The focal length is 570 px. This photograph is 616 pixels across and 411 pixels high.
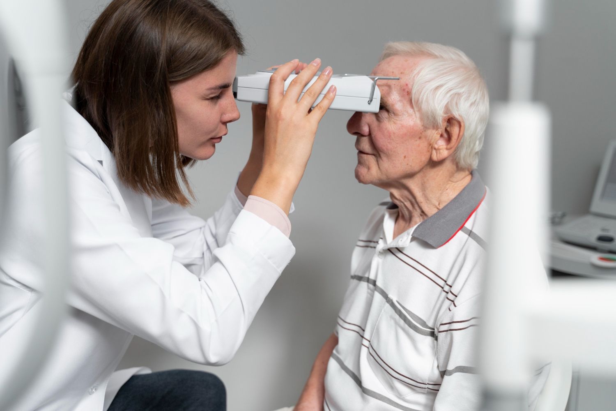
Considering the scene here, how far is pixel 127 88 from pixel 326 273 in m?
1.22

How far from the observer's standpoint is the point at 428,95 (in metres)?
1.11

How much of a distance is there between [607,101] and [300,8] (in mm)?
1186

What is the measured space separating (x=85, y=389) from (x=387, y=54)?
903 millimetres

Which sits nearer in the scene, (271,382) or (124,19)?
(124,19)

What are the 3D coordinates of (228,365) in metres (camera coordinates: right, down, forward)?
(-0.28, 0.57, 2.03)

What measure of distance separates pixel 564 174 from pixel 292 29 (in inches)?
45.9

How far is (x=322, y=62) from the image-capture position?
190 centimetres

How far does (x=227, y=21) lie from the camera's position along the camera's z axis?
112 cm

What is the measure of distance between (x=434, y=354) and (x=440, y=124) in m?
0.44

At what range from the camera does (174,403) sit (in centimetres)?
134

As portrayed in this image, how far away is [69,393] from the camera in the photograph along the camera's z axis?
3.38 feet

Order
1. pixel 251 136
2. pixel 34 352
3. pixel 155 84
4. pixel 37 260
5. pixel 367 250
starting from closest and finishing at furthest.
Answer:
pixel 34 352 → pixel 37 260 → pixel 155 84 → pixel 367 250 → pixel 251 136

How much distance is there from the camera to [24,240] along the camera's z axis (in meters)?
0.86

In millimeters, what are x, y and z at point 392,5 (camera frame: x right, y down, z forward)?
(286, -677, 1924)

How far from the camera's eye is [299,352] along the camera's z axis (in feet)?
6.92

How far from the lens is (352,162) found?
2.02 m

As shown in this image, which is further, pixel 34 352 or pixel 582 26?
pixel 582 26

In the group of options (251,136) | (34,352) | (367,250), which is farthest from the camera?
(251,136)

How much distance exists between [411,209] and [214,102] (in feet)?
1.55

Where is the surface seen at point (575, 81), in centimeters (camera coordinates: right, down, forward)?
(99, -45, 209)

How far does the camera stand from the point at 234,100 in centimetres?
119

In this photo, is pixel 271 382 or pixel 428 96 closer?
pixel 428 96
